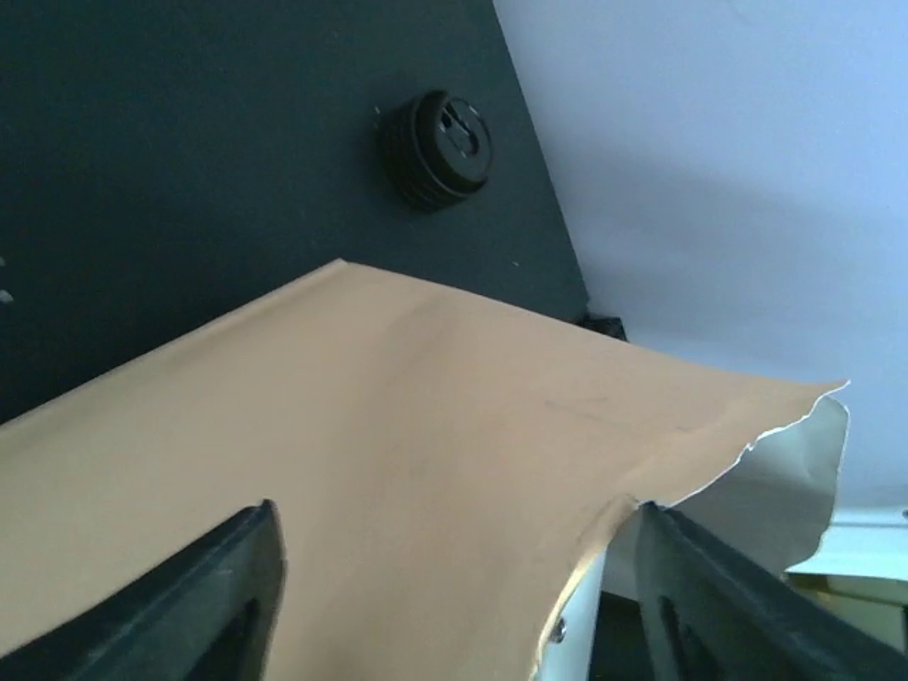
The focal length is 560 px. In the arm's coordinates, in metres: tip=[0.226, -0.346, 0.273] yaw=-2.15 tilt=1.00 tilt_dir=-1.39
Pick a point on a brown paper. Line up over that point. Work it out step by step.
Brown paper: pixel (451, 446)
Spot straight below the gripper: (60, 469)
Offset right in the picture ≈ 0.041 m
Offset up in the picture ≈ 0.015 m
Picture right, in the arm's axes = (cos(yaw), sin(yaw)) = (cos(-2.15), sin(-2.15)) = (-0.547, -0.837)
Picture up, in the arm's axes = (-sin(yaw), cos(yaw)) = (0.837, -0.547)
Move = offset right · picture right + offset up · picture up = 0.041 · (-0.547, -0.837) + 0.015 · (0.837, -0.547) = (-0.010, -0.043) m
Target = tip + move = (0.226, -0.346) + (-0.010, -0.043) = (0.216, -0.389) m
Distance to move = √((-0.010)² + (-0.043)²) = 0.044 m
Lined up before the move (within 0.02 m)? 0.044 ≥ 0.02, so no
